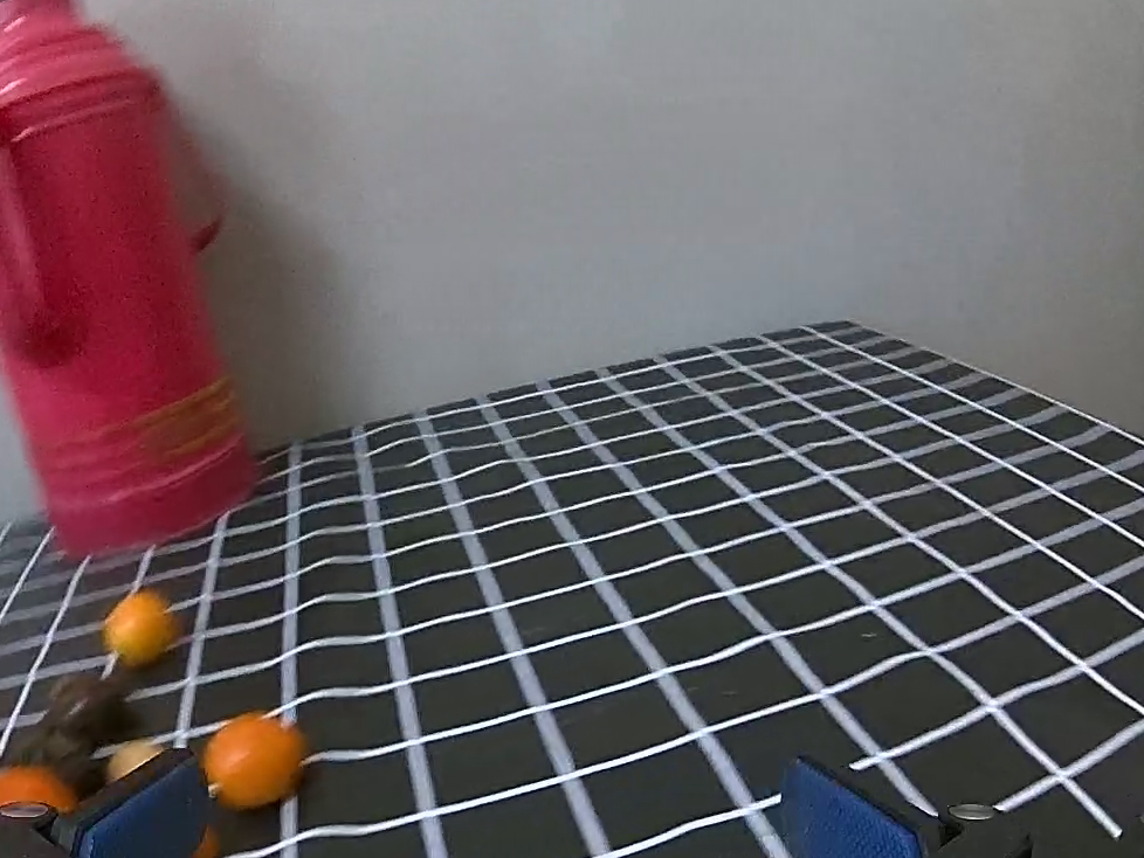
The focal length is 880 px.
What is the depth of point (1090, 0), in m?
0.61
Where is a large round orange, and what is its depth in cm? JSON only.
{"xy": [254, 754], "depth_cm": 27.5}
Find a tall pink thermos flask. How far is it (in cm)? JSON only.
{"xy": [78, 233], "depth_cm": 42.6}
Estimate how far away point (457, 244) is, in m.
0.61
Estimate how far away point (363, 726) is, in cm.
31.7
